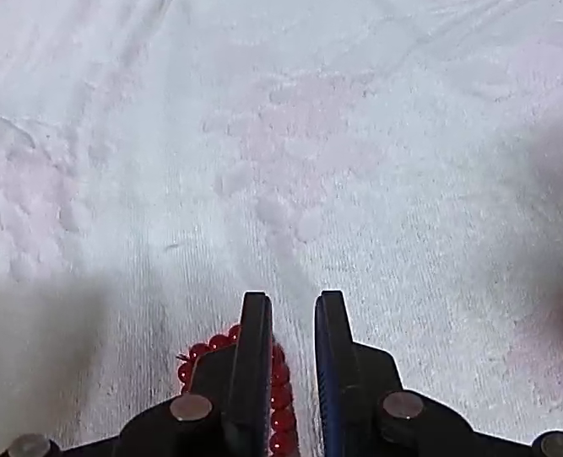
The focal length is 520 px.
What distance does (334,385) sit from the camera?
87mm

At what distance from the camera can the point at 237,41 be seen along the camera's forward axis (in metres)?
0.359

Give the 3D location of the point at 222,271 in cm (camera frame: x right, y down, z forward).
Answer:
(-2.7, 2.0, 23.7)

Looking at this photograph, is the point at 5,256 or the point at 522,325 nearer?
the point at 522,325

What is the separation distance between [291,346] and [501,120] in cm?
15.6

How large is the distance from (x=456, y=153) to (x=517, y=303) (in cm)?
8.5

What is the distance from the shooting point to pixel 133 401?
205mm

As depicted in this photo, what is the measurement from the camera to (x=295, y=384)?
195 mm

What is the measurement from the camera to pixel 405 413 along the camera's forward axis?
76mm

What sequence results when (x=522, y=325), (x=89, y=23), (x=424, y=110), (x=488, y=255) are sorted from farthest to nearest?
1. (x=89, y=23)
2. (x=424, y=110)
3. (x=488, y=255)
4. (x=522, y=325)

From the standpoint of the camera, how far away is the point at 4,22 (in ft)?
1.527

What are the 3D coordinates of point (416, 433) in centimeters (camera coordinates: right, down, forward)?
(2.0, 3.1, 7.2)

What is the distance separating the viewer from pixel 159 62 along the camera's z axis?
36.6cm

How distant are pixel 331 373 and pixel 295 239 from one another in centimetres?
14.6

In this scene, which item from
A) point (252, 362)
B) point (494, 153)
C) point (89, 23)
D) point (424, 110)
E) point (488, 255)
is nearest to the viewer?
point (252, 362)

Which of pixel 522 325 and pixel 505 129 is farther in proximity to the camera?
pixel 505 129

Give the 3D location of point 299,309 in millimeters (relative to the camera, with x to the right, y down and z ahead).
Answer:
(7, 34, 214)

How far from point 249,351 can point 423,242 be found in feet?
0.459

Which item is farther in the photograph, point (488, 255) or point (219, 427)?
point (488, 255)

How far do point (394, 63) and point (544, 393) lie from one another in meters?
0.206

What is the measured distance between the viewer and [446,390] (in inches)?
7.03

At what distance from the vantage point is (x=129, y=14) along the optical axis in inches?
16.96

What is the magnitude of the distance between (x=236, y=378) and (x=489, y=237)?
158mm
